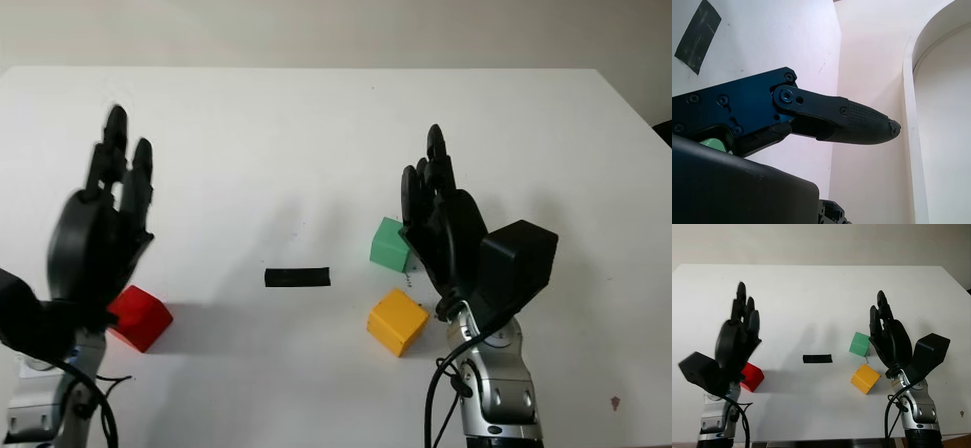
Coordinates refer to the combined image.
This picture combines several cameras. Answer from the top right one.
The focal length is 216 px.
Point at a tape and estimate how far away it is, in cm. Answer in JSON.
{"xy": [698, 35], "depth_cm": 22.4}
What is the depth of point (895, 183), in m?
0.600
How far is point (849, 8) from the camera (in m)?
0.990
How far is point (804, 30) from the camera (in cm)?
53.5
